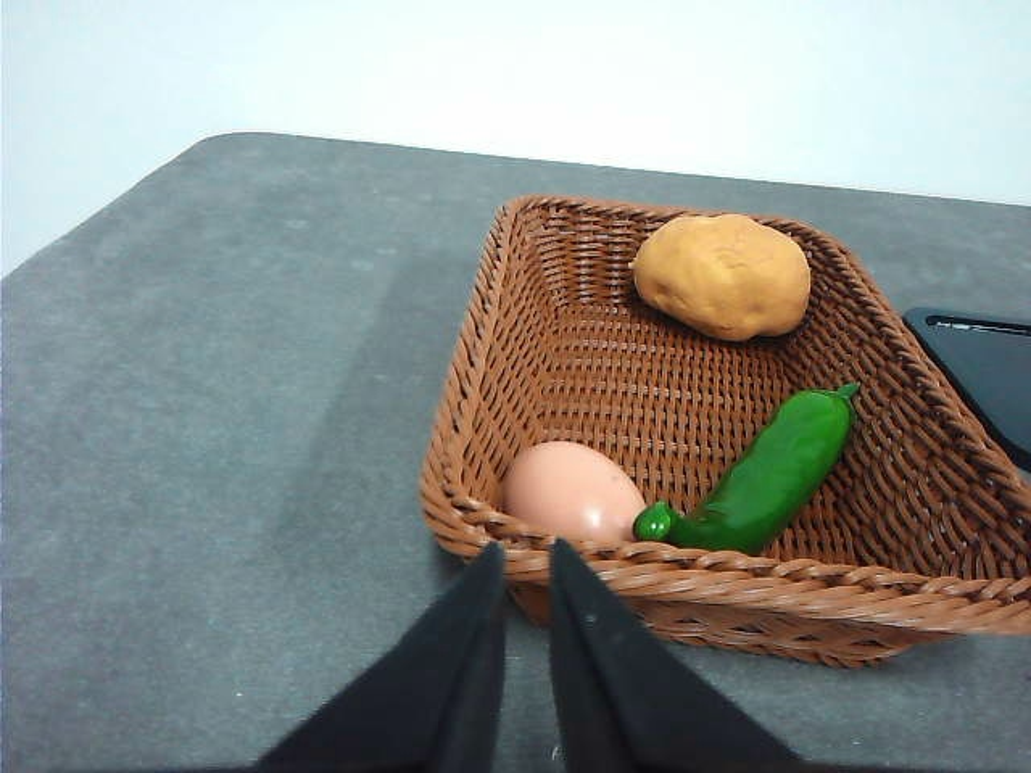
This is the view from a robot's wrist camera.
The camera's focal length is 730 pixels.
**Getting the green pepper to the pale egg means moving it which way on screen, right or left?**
left

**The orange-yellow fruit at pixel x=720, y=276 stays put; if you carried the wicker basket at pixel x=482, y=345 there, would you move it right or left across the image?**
right

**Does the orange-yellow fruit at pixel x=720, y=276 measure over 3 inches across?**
Yes

